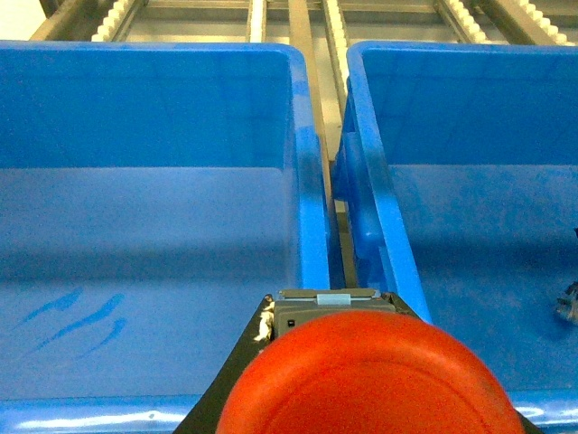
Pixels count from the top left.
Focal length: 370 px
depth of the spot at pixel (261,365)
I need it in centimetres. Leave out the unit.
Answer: 6.8
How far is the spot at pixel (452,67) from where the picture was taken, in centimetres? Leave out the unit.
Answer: 36.3
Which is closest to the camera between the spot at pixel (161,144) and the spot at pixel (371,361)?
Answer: spot at pixel (371,361)
